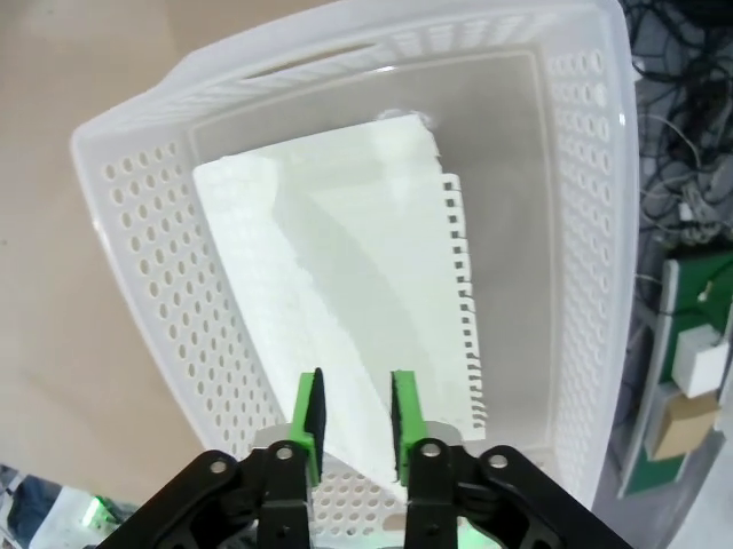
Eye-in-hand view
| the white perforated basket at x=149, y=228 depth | 18.1 centimetres |
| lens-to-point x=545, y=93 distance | 16.7 centimetres |
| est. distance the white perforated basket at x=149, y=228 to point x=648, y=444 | 147.1 centimetres |
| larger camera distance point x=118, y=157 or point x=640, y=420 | point x=640, y=420 |
